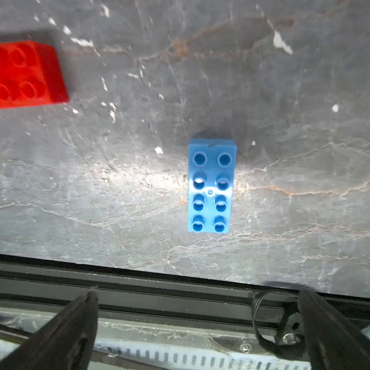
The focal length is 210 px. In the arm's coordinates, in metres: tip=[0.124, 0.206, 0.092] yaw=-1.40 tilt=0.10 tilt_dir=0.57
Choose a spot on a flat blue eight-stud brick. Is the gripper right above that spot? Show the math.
Flat blue eight-stud brick: at (211, 185)
Going straight down, the gripper lands at: (204, 225)
Offset right in the picture: about 0.004 m
Offset up in the picture: about 0.030 m
Picture right, in the arm's axes = (cos(yaw), sin(yaw)) = (cos(-1.40), sin(-1.40)) = (0.170, -0.985)
Picture up, in the arm's axes = (-sin(yaw), cos(yaw)) = (0.985, 0.170)
Move = offset right * picture right + offset up * picture up = 0.004 * (0.170, -0.985) + 0.030 * (0.985, 0.170) = (0.030, 0.001) m
Goal = tip + move = (0.124, 0.206) + (0.030, 0.001) = (0.154, 0.207) m
Distance to move = sqrt(0.030^2 + 0.001^2) = 0.030 m
Lined up (within 0.02 m)? 0.030 >= 0.02, so no
